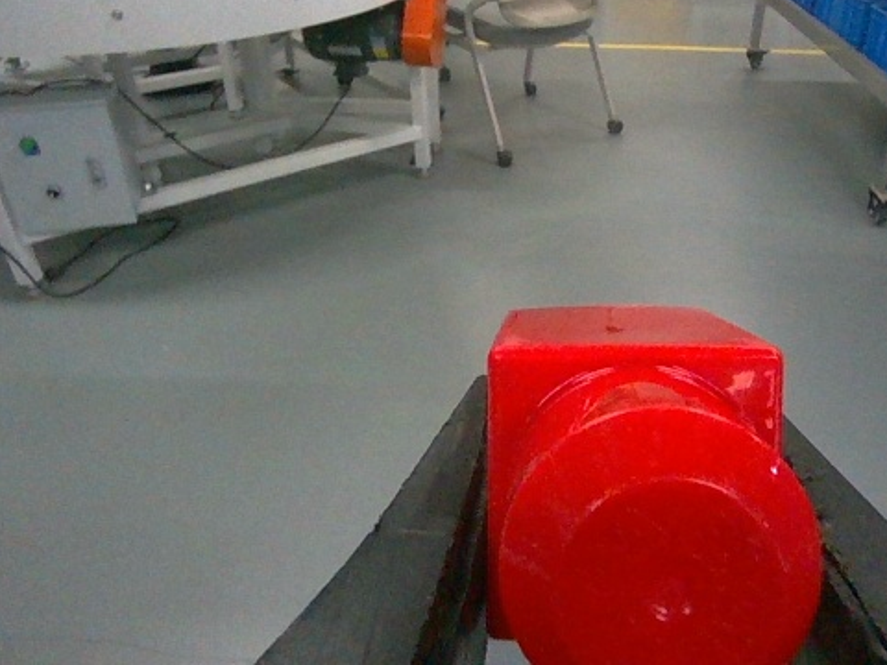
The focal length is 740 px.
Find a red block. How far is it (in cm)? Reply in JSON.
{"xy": [655, 540], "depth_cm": 6.1}
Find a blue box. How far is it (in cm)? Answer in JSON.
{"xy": [845, 0], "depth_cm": 253.4}
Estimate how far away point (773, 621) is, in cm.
6.3
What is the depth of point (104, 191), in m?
1.769
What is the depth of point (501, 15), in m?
2.409
